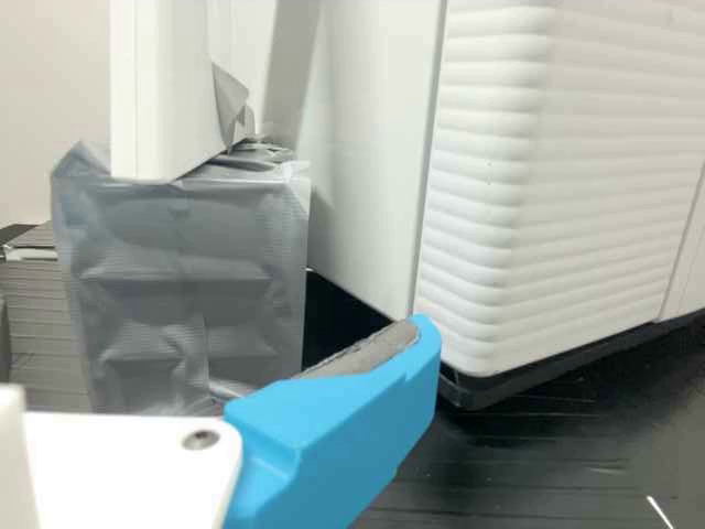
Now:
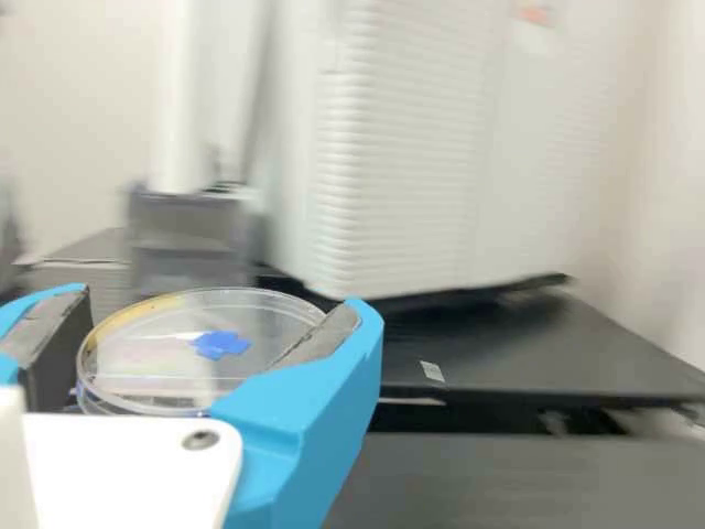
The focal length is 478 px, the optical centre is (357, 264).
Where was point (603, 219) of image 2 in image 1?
out of view
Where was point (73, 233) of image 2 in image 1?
hidden
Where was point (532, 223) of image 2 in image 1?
out of view
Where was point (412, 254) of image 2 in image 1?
[604, 278]
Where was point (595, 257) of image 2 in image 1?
out of view
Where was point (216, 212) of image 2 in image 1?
[237, 210]
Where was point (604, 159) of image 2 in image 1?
out of view
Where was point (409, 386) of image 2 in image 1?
out of view
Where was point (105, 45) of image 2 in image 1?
out of view
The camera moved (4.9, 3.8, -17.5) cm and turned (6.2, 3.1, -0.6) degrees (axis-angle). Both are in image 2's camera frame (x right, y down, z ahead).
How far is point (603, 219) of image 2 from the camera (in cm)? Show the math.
Match in image 1: out of view, so can't triangulate
Depth by eye ~ 56.8 cm
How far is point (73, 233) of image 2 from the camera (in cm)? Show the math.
Match in image 1: hidden, so can't triangulate
Depth by eye ~ 72.8 cm
